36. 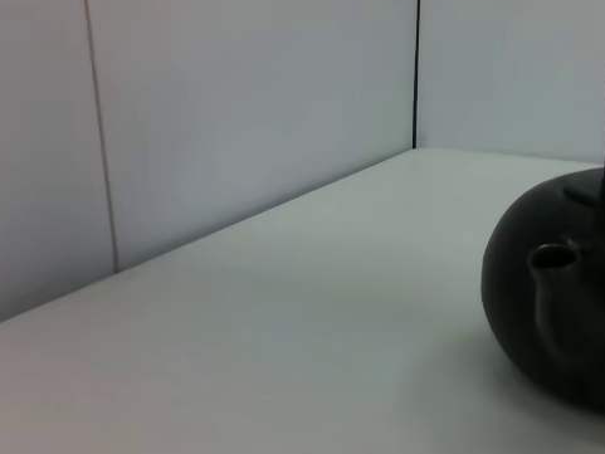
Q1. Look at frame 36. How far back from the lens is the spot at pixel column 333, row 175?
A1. about 69.7 cm

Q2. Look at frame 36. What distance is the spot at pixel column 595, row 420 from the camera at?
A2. about 31.4 cm

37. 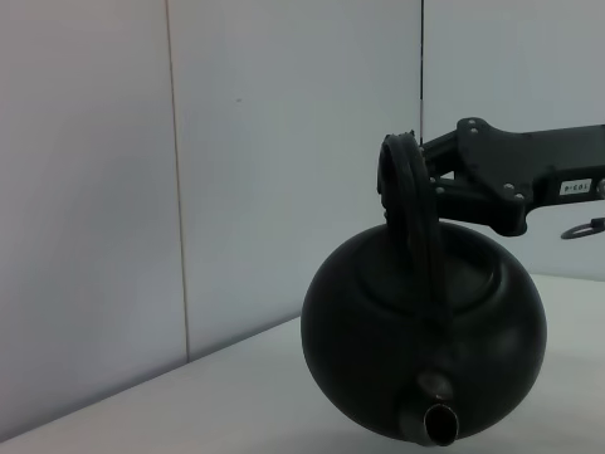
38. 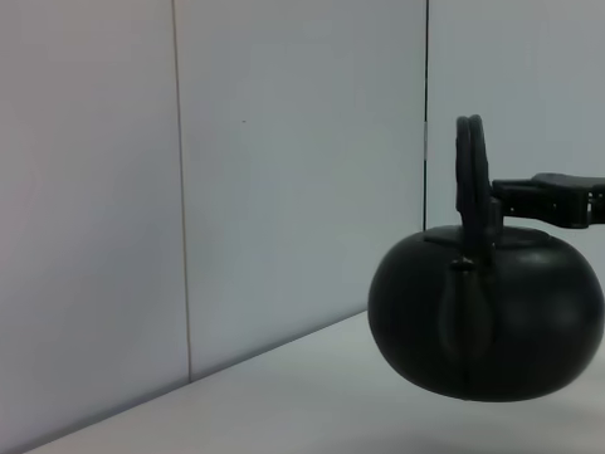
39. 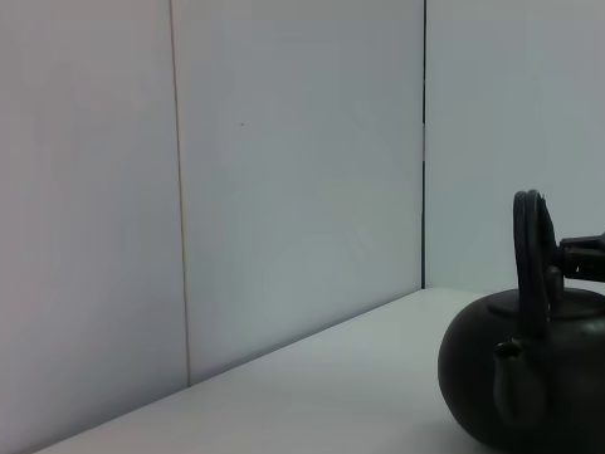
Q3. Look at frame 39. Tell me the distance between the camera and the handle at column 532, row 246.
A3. about 42.4 cm

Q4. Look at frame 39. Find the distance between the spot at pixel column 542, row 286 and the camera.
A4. about 42.7 cm

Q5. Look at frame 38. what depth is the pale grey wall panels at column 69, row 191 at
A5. about 53.1 cm

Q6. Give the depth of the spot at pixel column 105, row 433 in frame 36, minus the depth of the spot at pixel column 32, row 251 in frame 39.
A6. -19.3 cm

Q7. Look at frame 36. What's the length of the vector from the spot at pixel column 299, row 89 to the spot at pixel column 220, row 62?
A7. about 10.0 cm

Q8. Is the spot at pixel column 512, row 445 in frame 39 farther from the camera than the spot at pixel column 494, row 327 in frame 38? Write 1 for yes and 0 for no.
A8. 1

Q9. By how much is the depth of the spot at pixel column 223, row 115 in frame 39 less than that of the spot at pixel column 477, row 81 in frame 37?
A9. 24.1 cm

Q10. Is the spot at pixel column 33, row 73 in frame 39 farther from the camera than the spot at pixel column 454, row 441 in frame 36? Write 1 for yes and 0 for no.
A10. 1

